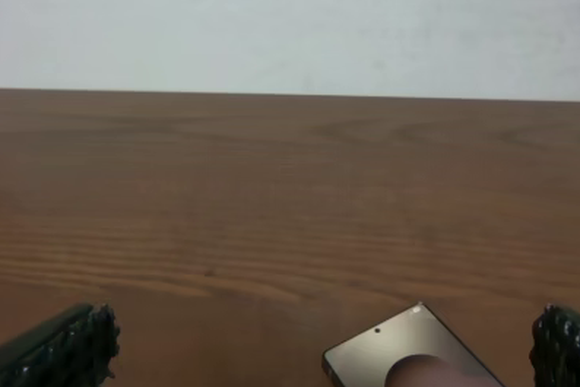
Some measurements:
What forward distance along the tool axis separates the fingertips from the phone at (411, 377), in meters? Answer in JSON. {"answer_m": 0.111}
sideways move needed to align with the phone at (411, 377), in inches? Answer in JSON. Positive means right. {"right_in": 1.9}
